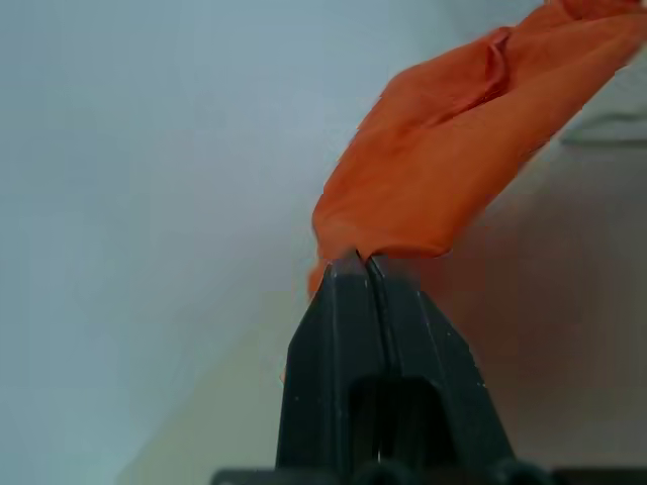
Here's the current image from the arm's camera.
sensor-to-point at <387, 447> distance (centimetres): 7
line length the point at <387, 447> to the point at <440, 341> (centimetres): 2
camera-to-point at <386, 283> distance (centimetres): 8
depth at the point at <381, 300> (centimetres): 7
